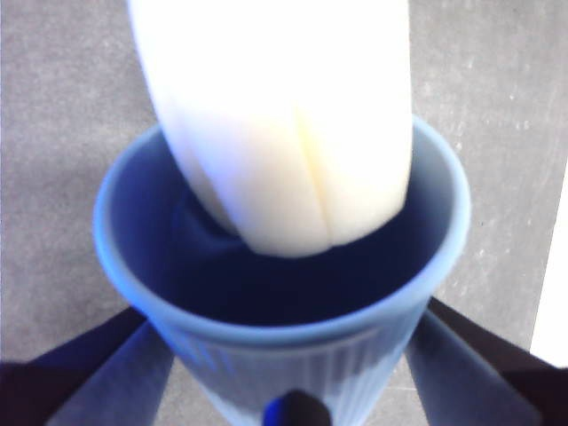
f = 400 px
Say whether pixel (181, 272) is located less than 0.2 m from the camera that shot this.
Yep.
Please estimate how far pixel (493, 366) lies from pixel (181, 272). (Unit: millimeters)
76 mm.
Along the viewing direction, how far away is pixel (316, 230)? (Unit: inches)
3.2 in.
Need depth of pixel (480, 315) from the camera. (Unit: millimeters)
519 mm.
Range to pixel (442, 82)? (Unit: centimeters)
34.1 cm.
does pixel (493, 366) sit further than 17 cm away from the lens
Nope.
